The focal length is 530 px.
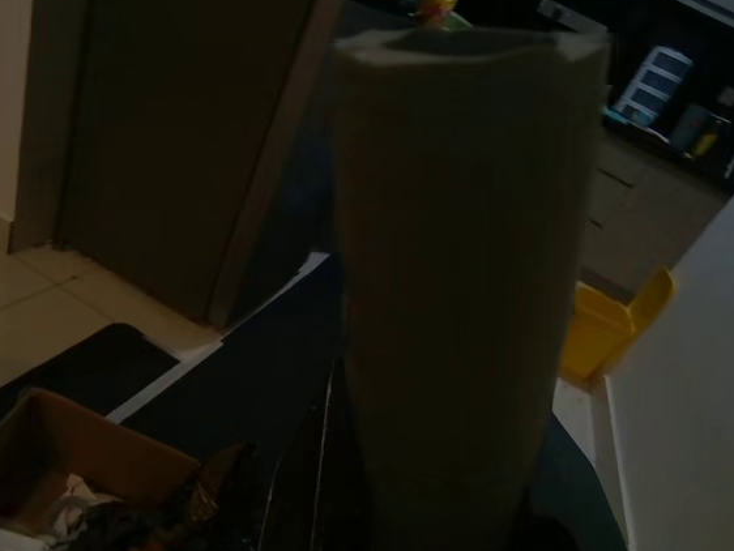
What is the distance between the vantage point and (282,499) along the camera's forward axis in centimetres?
7.0

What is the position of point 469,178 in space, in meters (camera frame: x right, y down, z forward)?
(0.012, -0.012, 0.063)

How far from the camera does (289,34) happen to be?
0.997 metres

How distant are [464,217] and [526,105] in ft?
0.051

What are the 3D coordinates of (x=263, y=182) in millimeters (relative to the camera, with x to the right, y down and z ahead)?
(-223, -201, 1130)

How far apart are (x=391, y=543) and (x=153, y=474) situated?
0.917 metres

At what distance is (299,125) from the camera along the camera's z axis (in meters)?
1.062

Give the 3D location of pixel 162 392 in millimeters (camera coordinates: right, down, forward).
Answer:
(-434, 248, 1122)

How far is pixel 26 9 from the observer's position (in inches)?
39.71

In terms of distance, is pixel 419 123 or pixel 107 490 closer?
pixel 419 123

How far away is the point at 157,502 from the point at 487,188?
96.6 centimetres

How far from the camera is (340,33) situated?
3.290 ft

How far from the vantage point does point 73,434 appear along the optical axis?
2.769ft

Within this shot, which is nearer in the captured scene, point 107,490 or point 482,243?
point 482,243

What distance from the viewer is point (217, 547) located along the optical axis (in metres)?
0.740

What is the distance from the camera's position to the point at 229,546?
0.738 metres

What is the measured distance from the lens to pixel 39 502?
2.751ft

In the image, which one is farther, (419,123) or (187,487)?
(187,487)

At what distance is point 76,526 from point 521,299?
3.108 ft

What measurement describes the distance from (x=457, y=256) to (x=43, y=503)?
1001 mm

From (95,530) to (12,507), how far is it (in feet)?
0.519
